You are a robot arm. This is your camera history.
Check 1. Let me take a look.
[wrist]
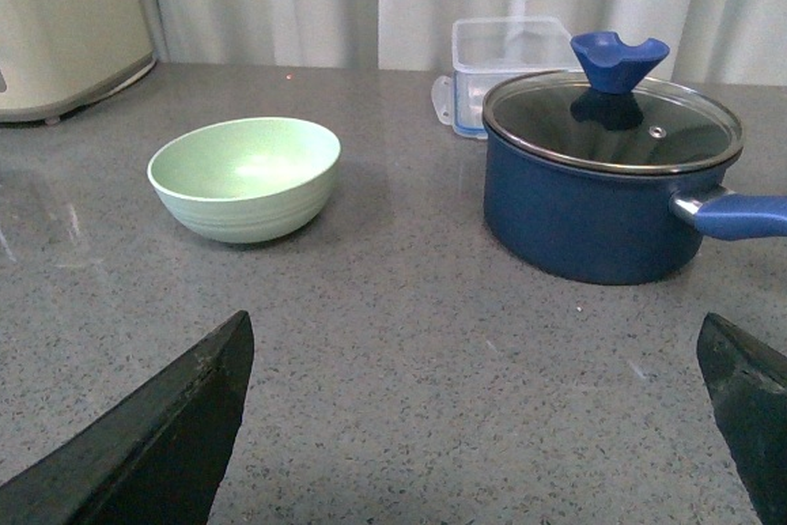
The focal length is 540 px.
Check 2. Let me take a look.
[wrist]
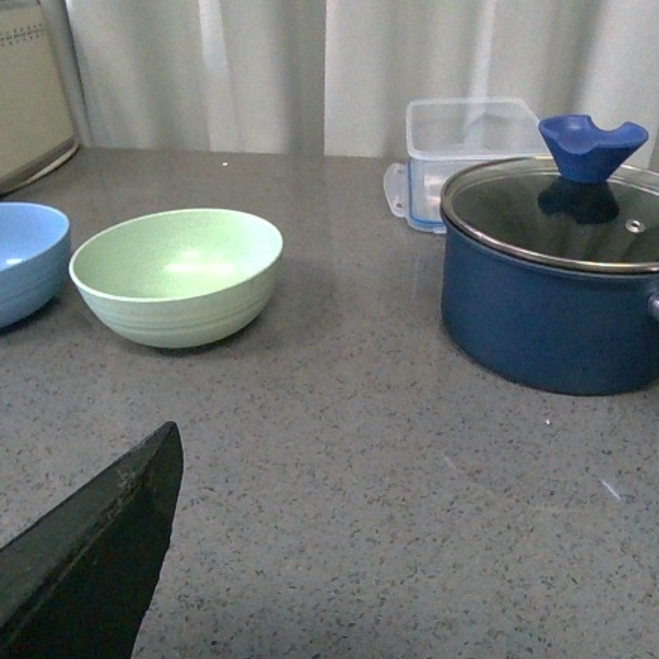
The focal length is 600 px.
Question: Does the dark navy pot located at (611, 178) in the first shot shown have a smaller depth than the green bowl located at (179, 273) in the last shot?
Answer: Yes

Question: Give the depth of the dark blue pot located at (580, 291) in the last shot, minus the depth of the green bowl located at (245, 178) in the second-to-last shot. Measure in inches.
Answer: -5.3 inches

